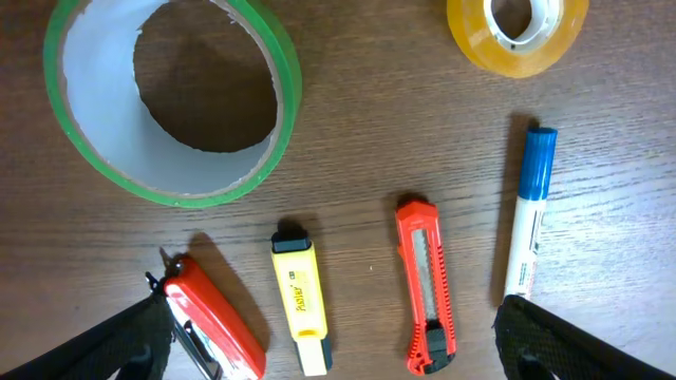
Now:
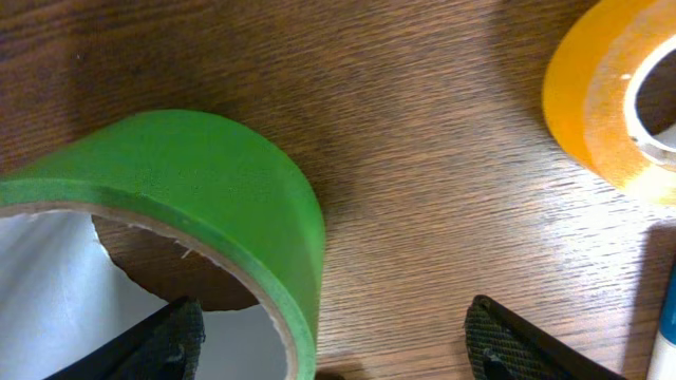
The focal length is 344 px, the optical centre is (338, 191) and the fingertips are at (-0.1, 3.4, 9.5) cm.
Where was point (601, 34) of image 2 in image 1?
out of view
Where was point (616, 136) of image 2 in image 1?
[480, 23]
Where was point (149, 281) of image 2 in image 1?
[168, 126]
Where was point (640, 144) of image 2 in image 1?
[498, 37]
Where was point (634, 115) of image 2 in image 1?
[491, 14]
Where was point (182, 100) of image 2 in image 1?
out of view
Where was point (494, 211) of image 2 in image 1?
[415, 87]
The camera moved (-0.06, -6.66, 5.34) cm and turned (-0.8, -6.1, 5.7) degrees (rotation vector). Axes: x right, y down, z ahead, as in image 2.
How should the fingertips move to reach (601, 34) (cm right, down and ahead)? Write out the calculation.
Same point in image 1: out of view, so can't triangulate
Depth by eye ≈ 7.9 cm
Right of the camera = (x − centre x) × depth ÷ focal length = (601 − 338) × 7.9 ÷ 344 = 6.0 cm
Down from the camera = (y − centre y) × depth ÷ focal length = (34 − 191) × 7.9 ÷ 344 = -3.6 cm
From the fingertips = (right, down, depth) − fingertips = (6.0, -3.6, 7.9) − (-0.1, 3.4, 9.5) = (6.1, -7.0, -1.6) cm
If I closed now, would that point be between the fingertips? no
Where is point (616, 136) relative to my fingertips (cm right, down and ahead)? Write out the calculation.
Same point in image 1: (480, 23)
Lens distortion: small
With the camera's turn undone = (480, 23) rotated by (0.8, 6.1, -5.7) degrees = (507, -7)
Shift in y = -7 − 136 = -143 px
Pixels from centre = -7 − 191 = -198 px
Depth = (focal length × move down − pixels from centre × move ahead) ÷ shift = (344 × (-6.66) − (-198) × 5.34) ÷ (-143) = (-2291.04 − (-1057.32)) ÷ (-143) = -1233.72 ÷ (-143) = 8.6 cm
Right of the camera = (x − centre x) × depth ÷ focal length = (616 − 338) × 8.6 ÷ 344 = 6.9 cm
Down from the camera = (y − centre y) × depth ÷ focal length = (136 − 191) × 8.6 ÷ 344 = -1.4 cm
From the fingertips = (right, down, depth) − fingertips = (6.9, -1.4, 8.6) − (-0.1, 3.4, 9.5) = (7.0, -4.8, -0.9) cm
If I closed now, would that point be between the fingertips? no
